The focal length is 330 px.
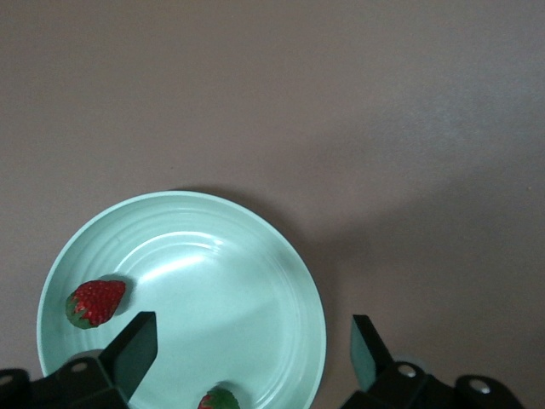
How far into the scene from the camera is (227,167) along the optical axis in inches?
9.51

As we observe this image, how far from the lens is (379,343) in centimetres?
12.3

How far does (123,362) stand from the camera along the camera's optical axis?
11.8cm

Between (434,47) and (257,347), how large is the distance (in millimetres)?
250

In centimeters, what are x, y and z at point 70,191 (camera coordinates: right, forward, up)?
(-15.6, 24.9, 1.3)

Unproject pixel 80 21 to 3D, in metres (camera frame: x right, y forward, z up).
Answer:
(-0.146, 0.245, 0.139)

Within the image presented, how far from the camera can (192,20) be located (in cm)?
24.0

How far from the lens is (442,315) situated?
237mm

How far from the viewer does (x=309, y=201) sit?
239 mm

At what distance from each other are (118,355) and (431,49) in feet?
0.86

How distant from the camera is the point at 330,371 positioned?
0.794 ft

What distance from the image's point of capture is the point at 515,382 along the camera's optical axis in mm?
237

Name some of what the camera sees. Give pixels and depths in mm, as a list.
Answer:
- plate (251,327): 240 mm

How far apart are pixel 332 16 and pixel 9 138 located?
25.8 cm

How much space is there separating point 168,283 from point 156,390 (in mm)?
83
